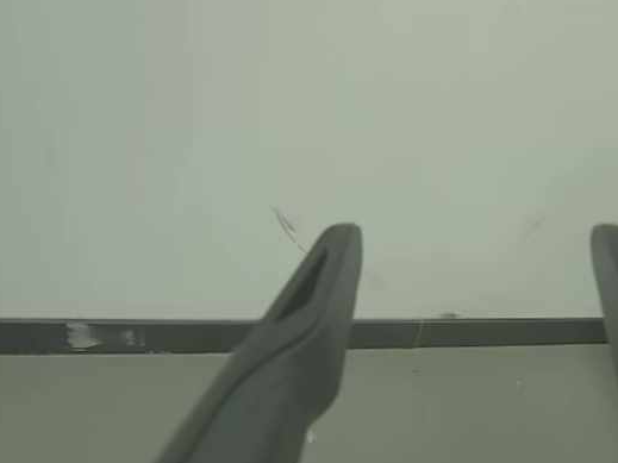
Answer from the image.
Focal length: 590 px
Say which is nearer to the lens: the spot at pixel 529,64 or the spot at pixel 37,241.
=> the spot at pixel 529,64
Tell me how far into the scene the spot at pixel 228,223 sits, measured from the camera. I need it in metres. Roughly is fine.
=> 0.58 m
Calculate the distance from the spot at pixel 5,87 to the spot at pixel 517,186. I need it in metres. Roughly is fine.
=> 0.43 m
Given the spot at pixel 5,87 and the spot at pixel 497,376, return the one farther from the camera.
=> the spot at pixel 497,376
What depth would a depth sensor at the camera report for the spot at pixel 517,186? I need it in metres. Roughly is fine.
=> 0.55 m
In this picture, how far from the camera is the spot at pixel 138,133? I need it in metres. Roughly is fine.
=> 0.52 m
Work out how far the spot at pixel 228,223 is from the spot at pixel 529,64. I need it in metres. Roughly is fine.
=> 0.31 m
